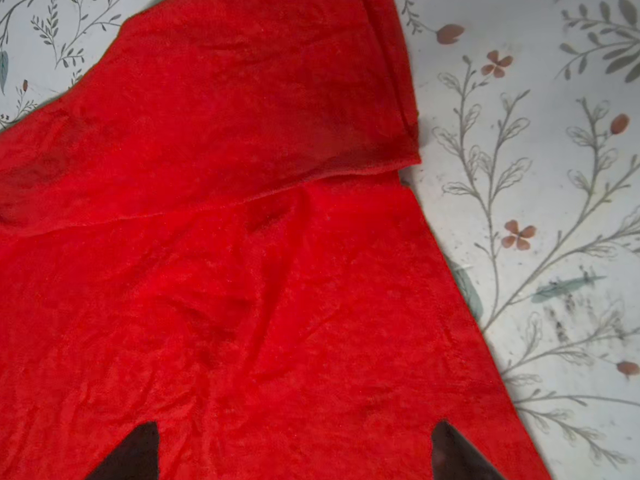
Along the gripper's forward direction, how far do the fingertips have left to the red cloth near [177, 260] in cm? A rough figure will do. Tell me briefly.
=> 15 cm forward.
Left or right of the claw is the red cloth? Tell me briefly.
=> I'd say left.
